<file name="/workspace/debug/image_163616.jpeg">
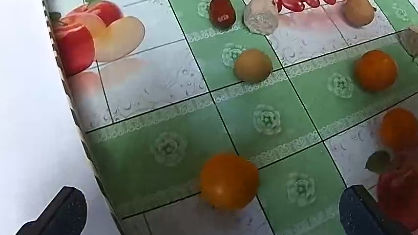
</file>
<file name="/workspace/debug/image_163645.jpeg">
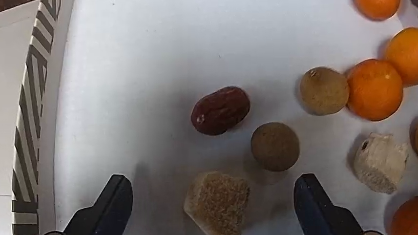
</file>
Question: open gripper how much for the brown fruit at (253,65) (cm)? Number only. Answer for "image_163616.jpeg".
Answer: 2.5

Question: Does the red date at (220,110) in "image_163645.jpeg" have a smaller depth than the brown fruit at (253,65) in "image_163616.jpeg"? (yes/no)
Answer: yes

